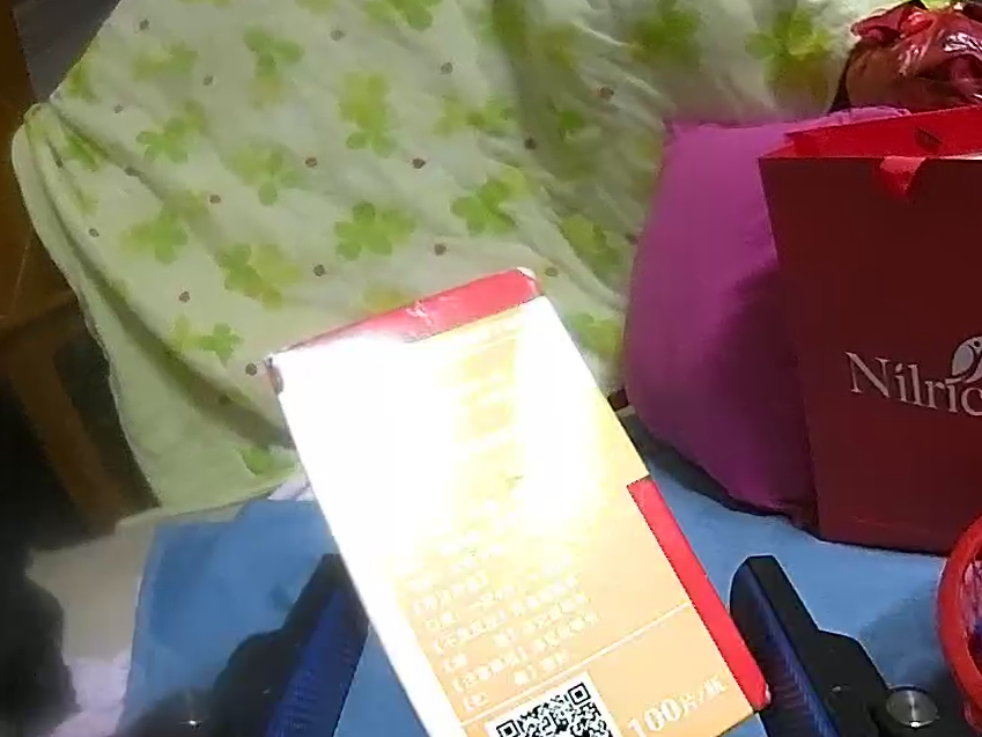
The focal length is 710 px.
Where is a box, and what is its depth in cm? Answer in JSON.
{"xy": [566, 654], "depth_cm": 9.1}
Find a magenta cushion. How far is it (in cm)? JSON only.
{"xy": [707, 361], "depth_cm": 63.6}
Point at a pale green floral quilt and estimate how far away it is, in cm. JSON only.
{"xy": [412, 53], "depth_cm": 105.0}
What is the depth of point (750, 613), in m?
0.105
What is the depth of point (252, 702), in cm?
7.7
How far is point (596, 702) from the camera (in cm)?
8.8
